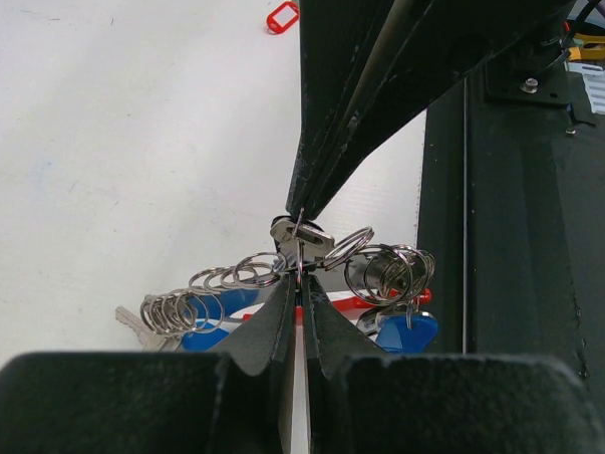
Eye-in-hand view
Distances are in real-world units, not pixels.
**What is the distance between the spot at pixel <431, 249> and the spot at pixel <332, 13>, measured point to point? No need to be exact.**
Approx. 220 mm.

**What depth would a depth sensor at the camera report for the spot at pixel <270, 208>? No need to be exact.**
Approx. 294 mm.

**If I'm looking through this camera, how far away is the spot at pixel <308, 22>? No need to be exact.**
Approx. 85 mm.

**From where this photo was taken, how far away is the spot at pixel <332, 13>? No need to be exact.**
Approx. 82 mm.

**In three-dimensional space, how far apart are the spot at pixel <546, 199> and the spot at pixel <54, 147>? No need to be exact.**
Approx. 396 mm.

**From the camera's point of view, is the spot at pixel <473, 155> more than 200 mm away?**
Yes.

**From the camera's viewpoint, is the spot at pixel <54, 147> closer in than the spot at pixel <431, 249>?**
No.

